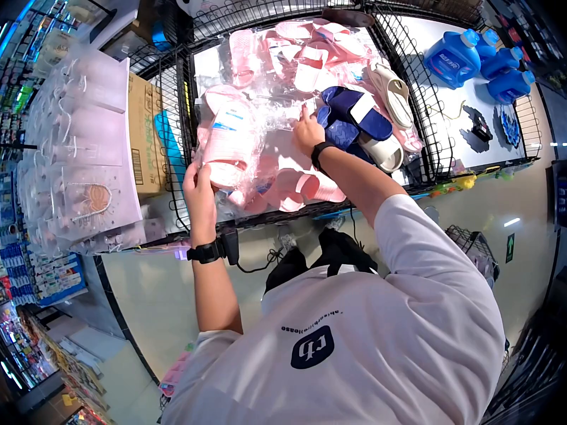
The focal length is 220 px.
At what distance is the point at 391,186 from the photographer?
0.325m

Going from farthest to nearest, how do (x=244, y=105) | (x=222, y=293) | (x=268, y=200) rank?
(x=268, y=200) > (x=244, y=105) > (x=222, y=293)

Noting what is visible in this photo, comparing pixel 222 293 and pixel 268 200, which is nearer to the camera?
pixel 222 293

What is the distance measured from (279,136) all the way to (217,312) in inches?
22.68

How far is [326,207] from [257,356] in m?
0.567

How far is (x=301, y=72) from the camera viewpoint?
0.591 m

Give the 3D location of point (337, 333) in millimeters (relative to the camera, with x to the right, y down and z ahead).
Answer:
(68, 147, 231)

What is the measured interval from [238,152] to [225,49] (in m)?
0.612

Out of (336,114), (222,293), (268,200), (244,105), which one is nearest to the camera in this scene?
(222,293)

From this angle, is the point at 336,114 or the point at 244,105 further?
the point at 336,114

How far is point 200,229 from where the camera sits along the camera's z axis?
14.79 inches

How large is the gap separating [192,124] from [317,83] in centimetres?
48.4

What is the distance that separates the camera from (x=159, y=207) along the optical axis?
79.2cm

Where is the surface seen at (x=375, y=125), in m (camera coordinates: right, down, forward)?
(0.265, -0.245, 0.545)

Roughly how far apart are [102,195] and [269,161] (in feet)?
1.713

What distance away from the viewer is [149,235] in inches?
27.18

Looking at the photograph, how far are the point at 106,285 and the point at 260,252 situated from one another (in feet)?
6.787

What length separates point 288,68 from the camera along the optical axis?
0.580m

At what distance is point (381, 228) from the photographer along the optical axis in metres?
0.304

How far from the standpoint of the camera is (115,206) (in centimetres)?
44.6

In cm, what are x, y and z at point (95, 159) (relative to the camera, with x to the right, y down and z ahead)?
(-48.4, -13.8, 39.4)

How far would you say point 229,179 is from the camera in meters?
0.390
